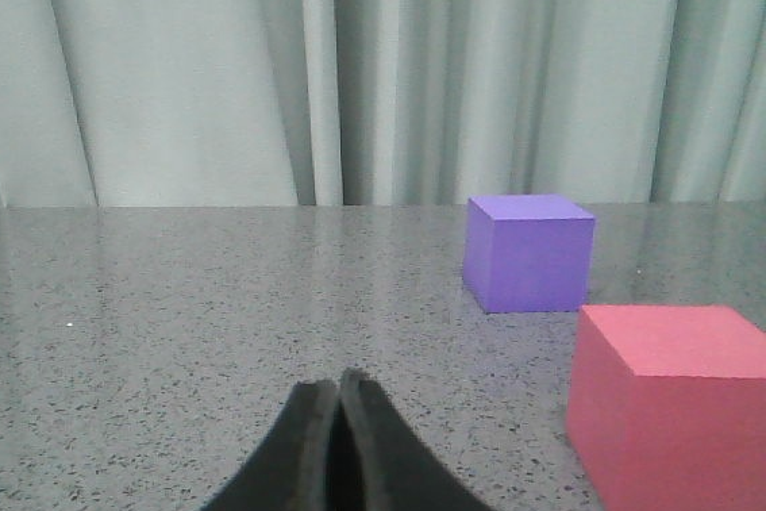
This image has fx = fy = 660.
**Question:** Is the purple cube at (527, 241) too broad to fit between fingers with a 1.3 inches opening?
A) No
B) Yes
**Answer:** B) Yes

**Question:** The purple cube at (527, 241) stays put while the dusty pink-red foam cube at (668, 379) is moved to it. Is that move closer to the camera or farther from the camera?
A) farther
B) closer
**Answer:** A) farther

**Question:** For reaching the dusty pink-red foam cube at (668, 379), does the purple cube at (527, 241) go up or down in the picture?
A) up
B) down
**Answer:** B) down

